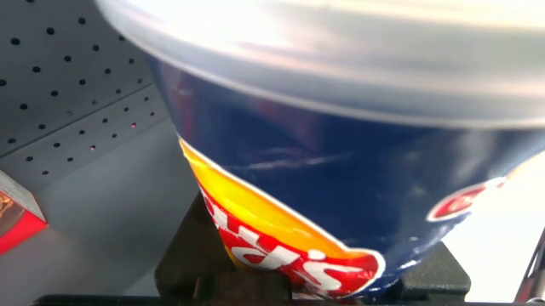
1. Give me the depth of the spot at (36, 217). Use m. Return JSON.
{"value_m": 0.228}
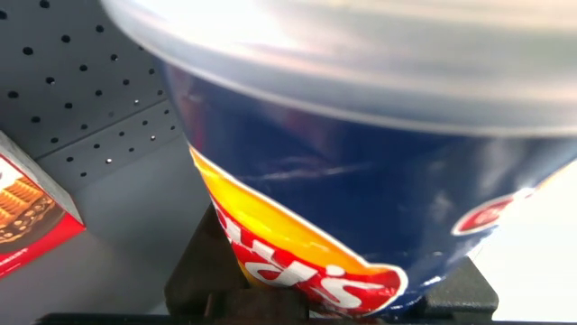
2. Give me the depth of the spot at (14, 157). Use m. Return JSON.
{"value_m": 0.192}
